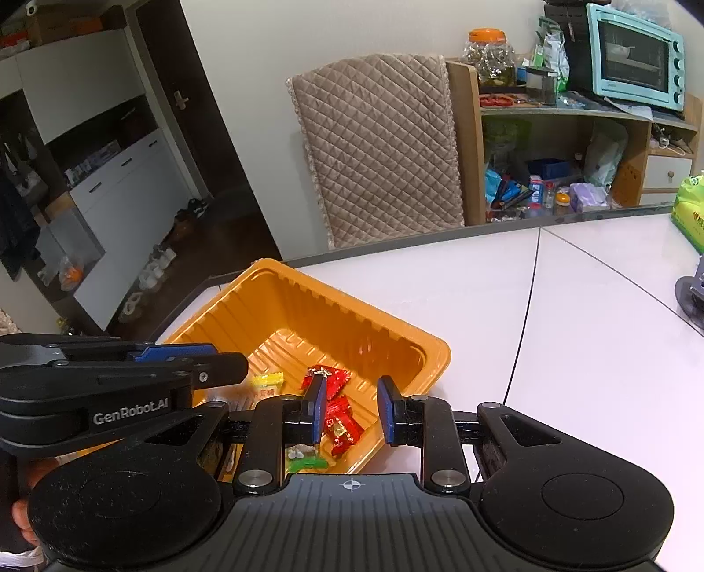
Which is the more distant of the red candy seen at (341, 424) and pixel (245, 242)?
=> Probably pixel (245, 242).
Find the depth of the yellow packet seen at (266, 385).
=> 10.7 inches from the camera.
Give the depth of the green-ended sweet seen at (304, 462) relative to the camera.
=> I'd say 8.8 inches.
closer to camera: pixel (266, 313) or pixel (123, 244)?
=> Pixel (266, 313) is closest.
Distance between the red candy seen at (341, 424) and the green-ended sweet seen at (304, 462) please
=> I'd say 1.6 inches.
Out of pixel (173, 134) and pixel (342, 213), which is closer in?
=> Pixel (342, 213), by the look of it.
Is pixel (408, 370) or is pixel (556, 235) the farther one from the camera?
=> The farther one is pixel (556, 235).
